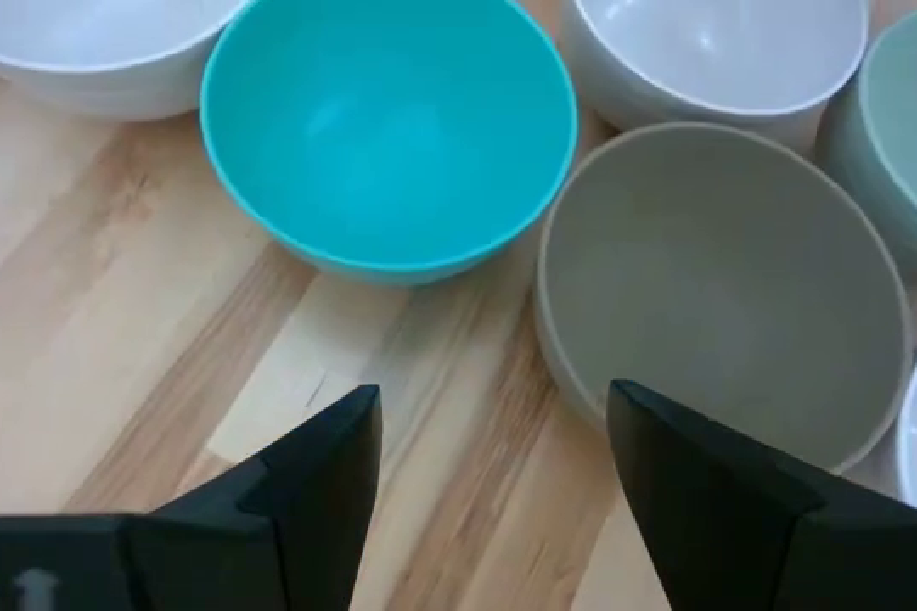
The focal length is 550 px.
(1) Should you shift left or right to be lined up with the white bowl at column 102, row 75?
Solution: left
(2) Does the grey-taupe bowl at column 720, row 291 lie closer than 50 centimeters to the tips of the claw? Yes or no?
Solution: yes
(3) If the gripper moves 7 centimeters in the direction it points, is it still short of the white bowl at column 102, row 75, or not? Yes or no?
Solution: yes
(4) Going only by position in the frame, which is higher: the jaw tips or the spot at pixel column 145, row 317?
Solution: the spot at pixel column 145, row 317
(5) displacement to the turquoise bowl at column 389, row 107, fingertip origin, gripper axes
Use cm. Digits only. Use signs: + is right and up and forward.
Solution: (-3.8, 5.7, 20.5)
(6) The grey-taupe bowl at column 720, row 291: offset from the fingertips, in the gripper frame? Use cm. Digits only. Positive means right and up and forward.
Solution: (12.5, -2.6, 15.7)
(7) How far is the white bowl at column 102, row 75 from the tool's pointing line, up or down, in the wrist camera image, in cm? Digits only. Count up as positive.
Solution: 6.9
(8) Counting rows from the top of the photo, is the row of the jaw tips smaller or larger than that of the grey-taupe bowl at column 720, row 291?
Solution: larger
